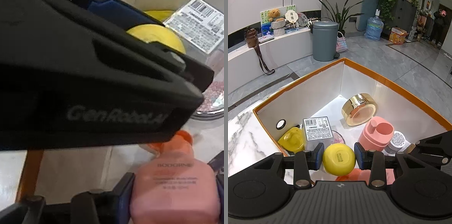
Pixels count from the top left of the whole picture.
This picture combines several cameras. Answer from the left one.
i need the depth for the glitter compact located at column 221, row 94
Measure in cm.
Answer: about 22.2 centimetres
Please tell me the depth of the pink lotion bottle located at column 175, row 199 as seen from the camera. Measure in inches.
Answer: about 4.2 inches
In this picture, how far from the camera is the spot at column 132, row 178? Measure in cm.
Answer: about 12.4 centimetres
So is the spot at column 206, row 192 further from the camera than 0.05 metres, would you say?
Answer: yep
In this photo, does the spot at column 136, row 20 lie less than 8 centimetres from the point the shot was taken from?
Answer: nope
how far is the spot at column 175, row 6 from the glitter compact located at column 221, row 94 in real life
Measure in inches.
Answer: about 4.0 inches
